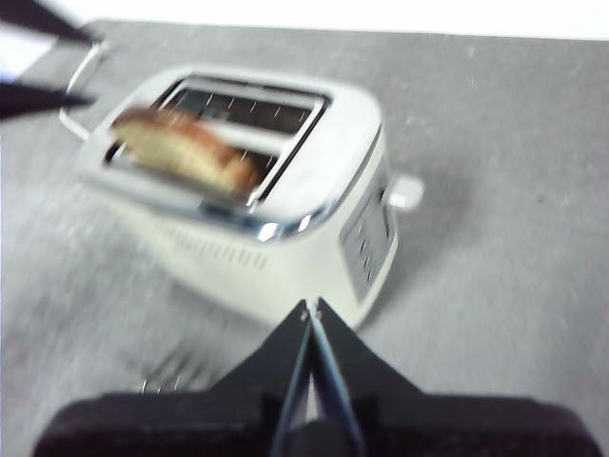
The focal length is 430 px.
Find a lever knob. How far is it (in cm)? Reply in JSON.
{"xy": [404, 190], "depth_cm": 31.9}
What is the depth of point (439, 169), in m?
0.498
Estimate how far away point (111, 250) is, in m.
0.536
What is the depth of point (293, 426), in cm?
8.9
